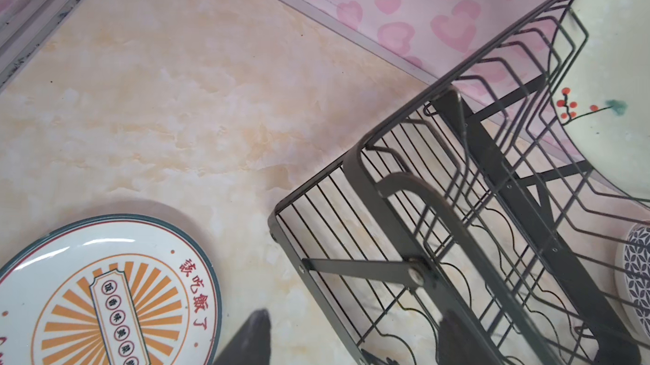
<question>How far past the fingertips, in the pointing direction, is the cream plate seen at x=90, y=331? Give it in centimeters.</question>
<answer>10.7 cm</answer>
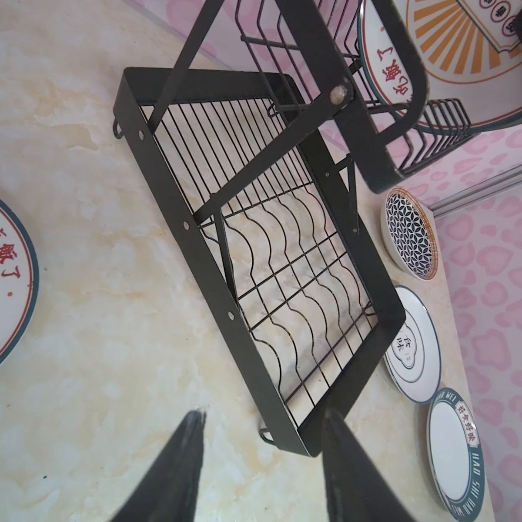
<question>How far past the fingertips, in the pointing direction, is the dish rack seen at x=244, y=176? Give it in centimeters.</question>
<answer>16.6 cm</answer>
